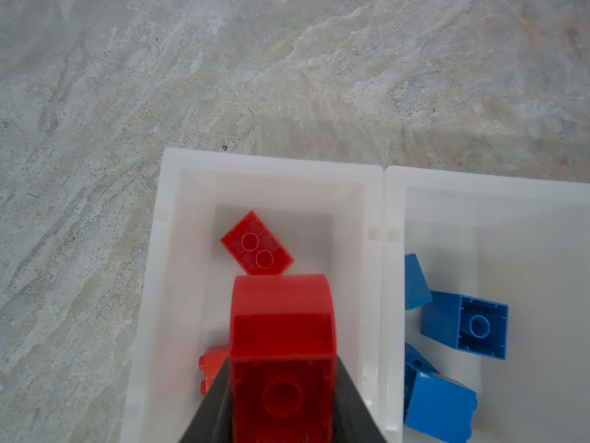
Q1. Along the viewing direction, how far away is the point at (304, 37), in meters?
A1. 0.236

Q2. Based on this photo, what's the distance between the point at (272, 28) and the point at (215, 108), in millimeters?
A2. 92

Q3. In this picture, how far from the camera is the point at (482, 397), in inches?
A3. 7.7

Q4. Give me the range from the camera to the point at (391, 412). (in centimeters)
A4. 11.8

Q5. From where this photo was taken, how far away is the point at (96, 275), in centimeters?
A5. 19.3

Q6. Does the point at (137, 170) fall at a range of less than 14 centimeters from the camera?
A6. no

